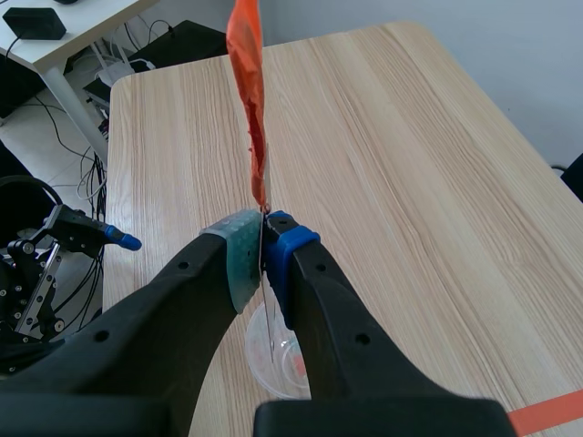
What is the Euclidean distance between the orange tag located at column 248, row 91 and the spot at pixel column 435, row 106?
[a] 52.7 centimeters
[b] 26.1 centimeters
a
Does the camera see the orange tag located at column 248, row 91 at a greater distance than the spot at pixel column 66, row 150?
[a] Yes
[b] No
b
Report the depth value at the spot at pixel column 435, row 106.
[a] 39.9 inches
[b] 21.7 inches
b
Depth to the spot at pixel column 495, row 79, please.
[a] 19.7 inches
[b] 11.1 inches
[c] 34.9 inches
c
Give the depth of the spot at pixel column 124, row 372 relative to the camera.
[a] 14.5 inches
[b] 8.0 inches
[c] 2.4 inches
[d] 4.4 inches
c
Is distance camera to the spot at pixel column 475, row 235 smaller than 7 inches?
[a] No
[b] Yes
a
